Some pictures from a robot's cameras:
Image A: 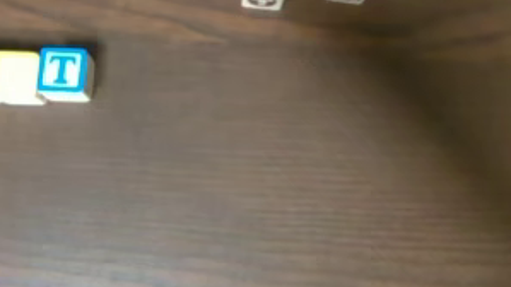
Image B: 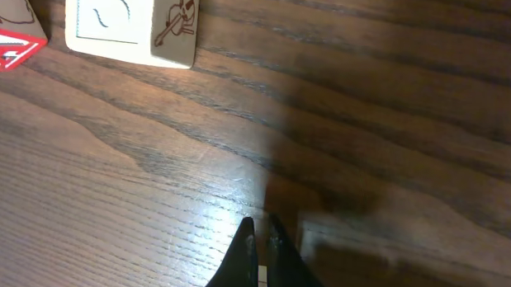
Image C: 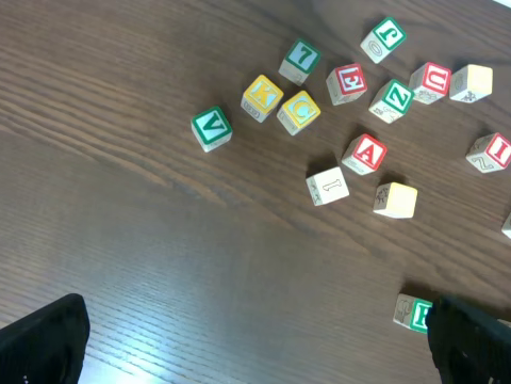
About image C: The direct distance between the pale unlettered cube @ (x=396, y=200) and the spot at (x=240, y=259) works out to 168 mm.
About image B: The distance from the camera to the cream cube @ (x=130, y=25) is 76 mm.
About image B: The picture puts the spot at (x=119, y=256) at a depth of 127 mm.
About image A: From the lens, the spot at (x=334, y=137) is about 403 mm away.
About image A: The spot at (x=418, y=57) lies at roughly 417 mm from the camera.
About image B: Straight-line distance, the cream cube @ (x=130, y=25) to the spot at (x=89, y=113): 62 mm.
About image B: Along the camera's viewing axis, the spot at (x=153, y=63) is 94 mm out.
